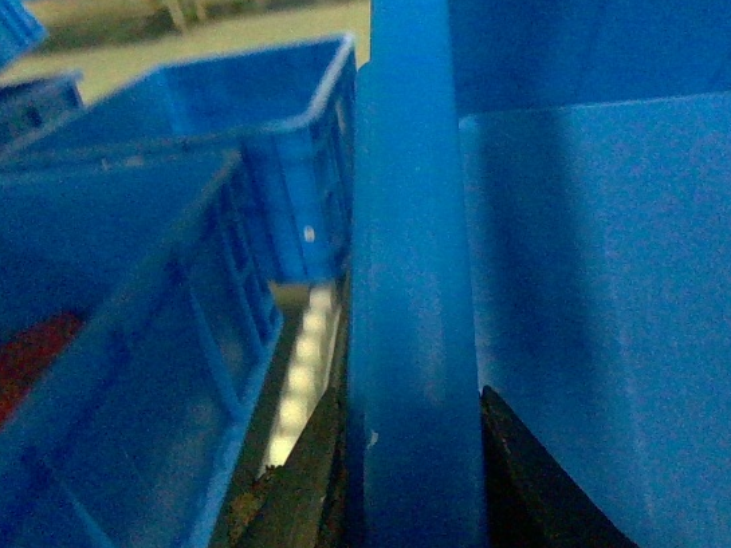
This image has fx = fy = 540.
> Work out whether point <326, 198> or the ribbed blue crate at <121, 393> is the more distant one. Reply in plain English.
Point <326, 198> sits farther back.
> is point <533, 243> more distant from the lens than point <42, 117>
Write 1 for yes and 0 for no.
0
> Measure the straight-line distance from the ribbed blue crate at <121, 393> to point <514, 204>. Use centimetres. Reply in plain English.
My estimate is 21.2cm.
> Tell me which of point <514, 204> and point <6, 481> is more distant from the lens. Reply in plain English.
Point <514, 204> is the more distant one.
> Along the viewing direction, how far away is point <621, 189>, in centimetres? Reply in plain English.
Roughly 26.6cm.
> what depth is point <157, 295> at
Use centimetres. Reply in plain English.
29.5cm.
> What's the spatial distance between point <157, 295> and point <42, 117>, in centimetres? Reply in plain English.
About 65.1cm, straight-line.
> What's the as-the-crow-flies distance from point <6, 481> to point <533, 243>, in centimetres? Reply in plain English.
It's about 23.4cm.
